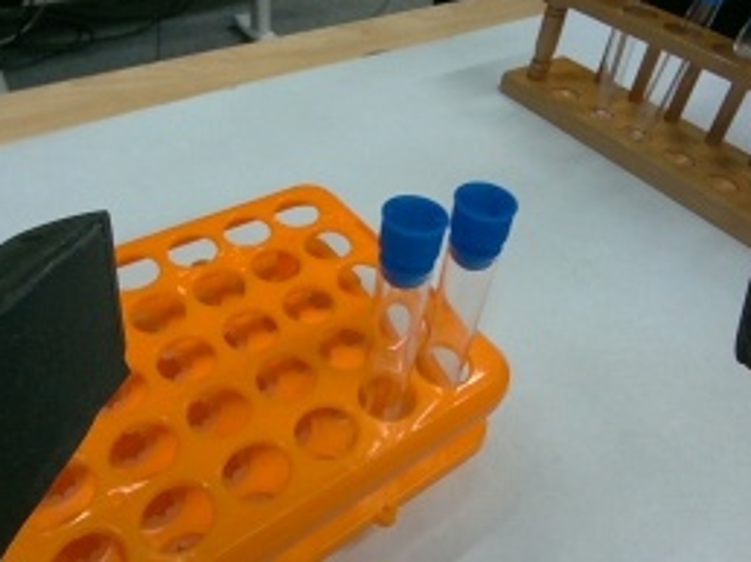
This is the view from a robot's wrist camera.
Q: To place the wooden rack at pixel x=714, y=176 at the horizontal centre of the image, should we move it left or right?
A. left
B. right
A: A
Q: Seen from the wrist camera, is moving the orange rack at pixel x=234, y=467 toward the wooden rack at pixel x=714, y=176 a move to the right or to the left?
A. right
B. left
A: A
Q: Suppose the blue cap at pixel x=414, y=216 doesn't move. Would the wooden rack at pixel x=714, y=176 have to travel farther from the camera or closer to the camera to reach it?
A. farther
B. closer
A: B
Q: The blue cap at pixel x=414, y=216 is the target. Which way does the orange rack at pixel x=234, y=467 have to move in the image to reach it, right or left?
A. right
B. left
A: A
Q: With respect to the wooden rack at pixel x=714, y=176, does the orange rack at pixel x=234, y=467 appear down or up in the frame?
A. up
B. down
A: B
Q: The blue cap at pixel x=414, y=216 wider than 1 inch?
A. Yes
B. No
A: B
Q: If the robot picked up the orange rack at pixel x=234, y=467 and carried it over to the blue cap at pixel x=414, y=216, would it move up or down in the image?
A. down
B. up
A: B
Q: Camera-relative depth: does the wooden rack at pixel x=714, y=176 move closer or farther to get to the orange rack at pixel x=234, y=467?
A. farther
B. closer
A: B
